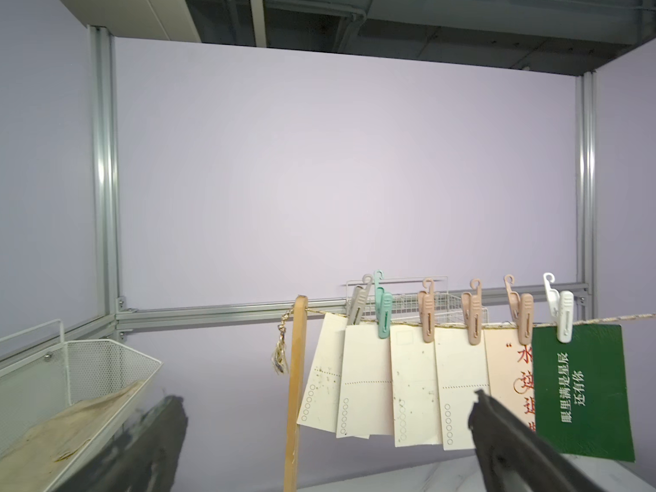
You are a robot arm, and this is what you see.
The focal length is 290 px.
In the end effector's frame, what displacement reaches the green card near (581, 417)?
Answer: right 291 millimeters / down 231 millimeters / forward 155 millimeters
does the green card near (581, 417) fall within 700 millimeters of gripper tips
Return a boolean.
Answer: true
